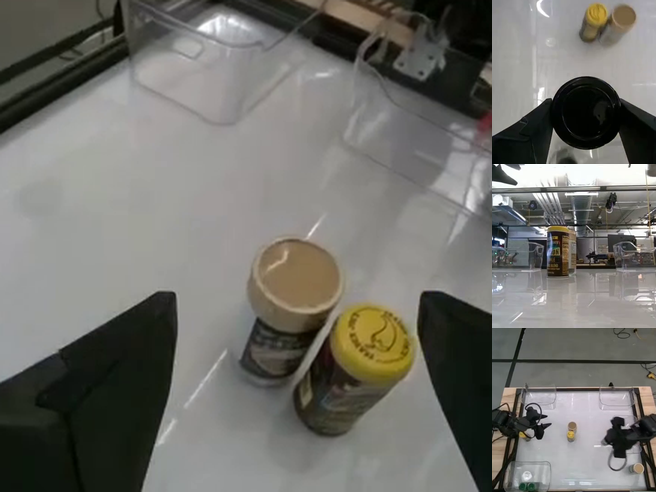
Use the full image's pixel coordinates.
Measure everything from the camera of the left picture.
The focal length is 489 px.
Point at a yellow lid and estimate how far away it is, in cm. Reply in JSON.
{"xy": [367, 345], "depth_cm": 27.8}
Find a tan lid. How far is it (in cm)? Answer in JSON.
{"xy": [295, 285], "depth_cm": 29.5}
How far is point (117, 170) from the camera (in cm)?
48.2
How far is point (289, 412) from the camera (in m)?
0.36
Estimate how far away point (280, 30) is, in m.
0.71
